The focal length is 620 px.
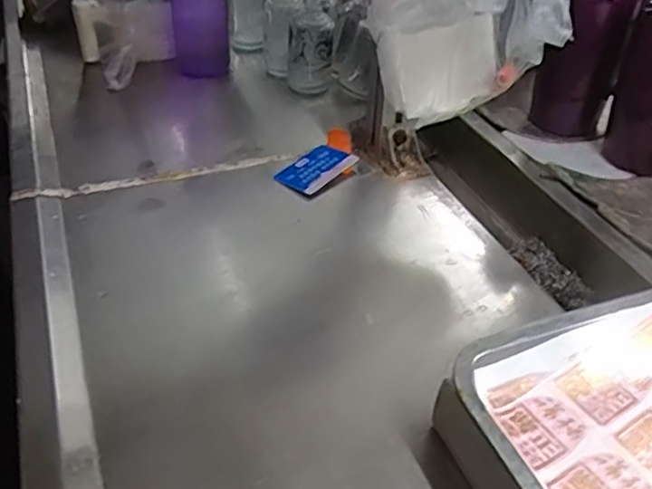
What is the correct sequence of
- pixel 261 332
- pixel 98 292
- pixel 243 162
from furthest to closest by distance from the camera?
pixel 243 162, pixel 261 332, pixel 98 292

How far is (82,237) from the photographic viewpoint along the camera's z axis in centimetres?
56.7

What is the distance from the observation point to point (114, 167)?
697mm

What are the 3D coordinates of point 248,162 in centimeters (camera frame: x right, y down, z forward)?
(-8.4, -8.9, 67.8)

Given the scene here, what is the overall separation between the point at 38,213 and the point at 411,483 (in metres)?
0.412

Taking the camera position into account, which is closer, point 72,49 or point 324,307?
point 324,307

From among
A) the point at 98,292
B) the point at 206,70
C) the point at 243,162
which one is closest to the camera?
the point at 98,292

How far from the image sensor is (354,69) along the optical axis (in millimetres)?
814

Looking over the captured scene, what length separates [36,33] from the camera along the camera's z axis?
2.926 ft

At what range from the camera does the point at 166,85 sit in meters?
0.813

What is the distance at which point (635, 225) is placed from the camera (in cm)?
57.3

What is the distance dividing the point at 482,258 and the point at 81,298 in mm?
348

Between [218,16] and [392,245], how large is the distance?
412 millimetres

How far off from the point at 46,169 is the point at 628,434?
57.6 cm

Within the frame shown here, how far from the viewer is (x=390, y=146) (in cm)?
68.2

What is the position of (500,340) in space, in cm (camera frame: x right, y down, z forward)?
(11.3, 6.2, 40.2)

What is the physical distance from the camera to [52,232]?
56.4 cm

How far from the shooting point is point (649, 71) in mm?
590

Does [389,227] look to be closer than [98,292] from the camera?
No

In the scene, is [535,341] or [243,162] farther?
[243,162]

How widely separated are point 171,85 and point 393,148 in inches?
12.66

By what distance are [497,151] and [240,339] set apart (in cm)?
32.7

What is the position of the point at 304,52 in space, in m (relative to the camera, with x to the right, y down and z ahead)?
(-0.028, -0.254, 0.822)
